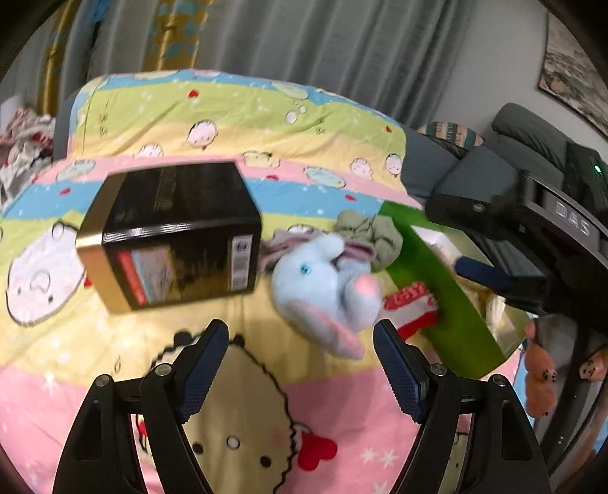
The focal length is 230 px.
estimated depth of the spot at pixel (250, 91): 17.8 inches
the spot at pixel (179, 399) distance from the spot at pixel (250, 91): 23.9 inches
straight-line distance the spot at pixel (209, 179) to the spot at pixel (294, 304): 5.1 inches
